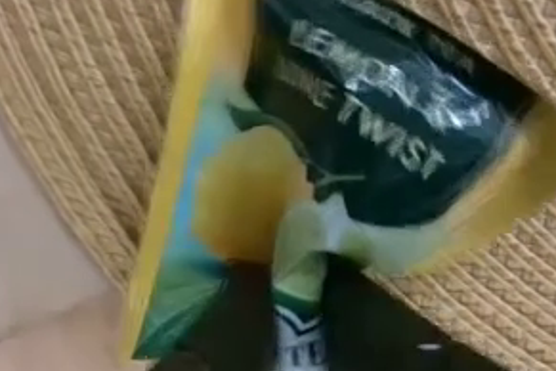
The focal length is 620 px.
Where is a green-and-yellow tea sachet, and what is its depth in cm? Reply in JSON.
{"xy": [363, 148], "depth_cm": 8.1}
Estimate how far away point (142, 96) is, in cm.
8.7
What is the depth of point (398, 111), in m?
0.079
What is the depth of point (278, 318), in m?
0.092
